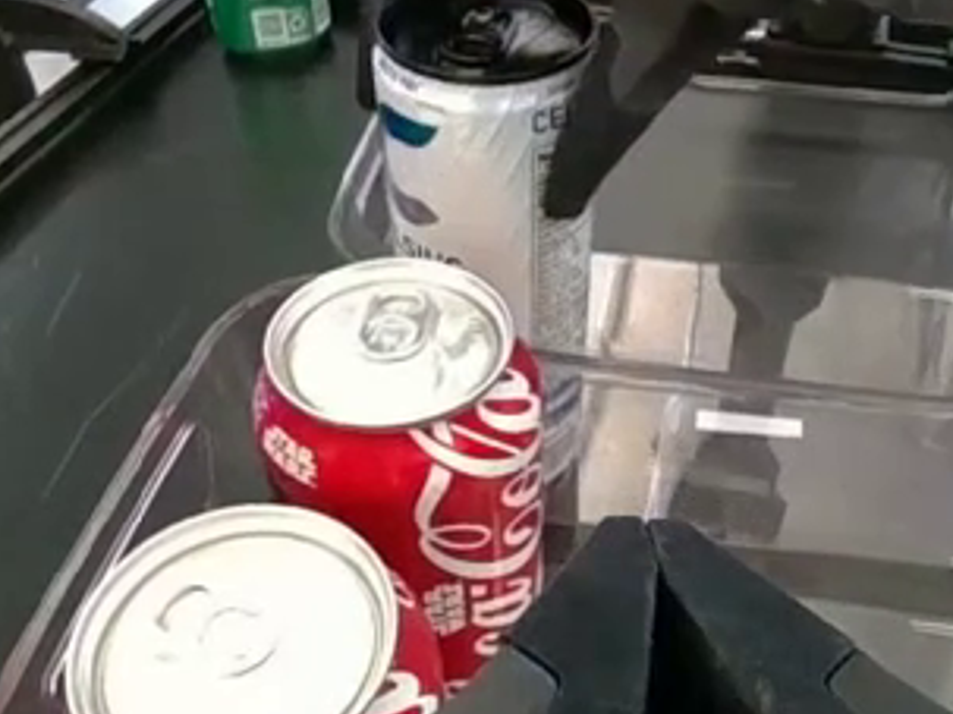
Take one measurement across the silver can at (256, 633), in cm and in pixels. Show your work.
Actual size ≈ 5.4 cm
Endpoints: (70, 633), (397, 633)
Apparent size = 397 - 70 = 327 px
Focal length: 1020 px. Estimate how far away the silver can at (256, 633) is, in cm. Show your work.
Depth = focal length · actual size / apparent size = 1020 · 5.4 / 327 = 16.8 cm
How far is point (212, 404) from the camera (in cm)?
24.3
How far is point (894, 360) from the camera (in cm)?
41.0
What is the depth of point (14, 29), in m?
0.537
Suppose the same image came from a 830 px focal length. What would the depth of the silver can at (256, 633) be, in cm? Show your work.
Depth = focal length · actual size / apparent size = 830 · 5.4 / 327 = 13.7 cm
